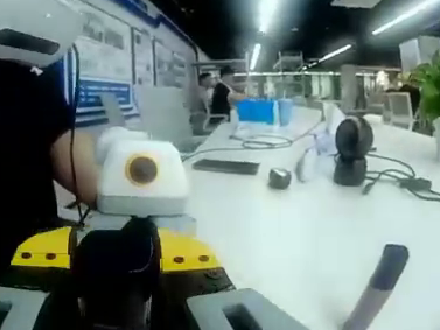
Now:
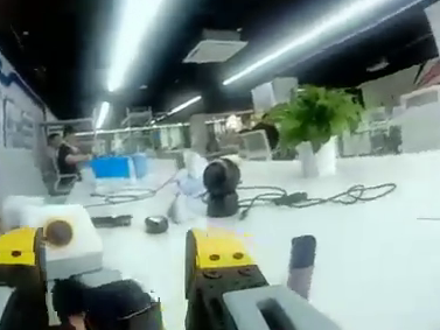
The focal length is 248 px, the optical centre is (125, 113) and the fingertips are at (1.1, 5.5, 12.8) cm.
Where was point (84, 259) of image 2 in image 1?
[165, 201]
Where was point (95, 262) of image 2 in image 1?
[176, 207]
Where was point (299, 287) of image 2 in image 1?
[369, 310]
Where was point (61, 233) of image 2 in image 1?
[145, 170]
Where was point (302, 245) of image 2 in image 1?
[390, 259]
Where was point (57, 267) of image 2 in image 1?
[135, 204]
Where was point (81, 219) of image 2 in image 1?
[169, 159]
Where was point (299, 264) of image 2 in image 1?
[379, 283]
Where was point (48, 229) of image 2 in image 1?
[131, 165]
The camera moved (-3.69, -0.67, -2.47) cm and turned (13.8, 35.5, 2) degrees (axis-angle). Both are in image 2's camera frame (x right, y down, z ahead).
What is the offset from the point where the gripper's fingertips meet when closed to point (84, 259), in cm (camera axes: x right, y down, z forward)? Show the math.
Same point in image 1: (165, 201)
Lens distortion: too large to triangulate
Depth by eye ≈ 18.4 cm
Right of the camera ≈ -3.5 cm
Down from the camera ≈ 12.5 cm
From the fingertips = (right, down, depth) - fingertips = (-3.5, 12.5, 18.4) - (1.1, 5.5, 12.8) = (-4.6, 7.0, 5.6) cm
Between the fingers? no
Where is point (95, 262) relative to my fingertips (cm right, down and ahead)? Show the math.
Same point in image 1: (176, 207)
Lens distortion: too large to triangulate
Depth by eye ≈ 19.0 cm
Right of the camera ≈ -2.7 cm
Down from the camera ≈ 13.3 cm
From the fingertips = (right, down, depth) - fingertips = (-2.7, 13.3, 19.0) - (1.1, 5.5, 12.8) = (-3.8, 7.8, 6.2) cm
Between the fingers? no
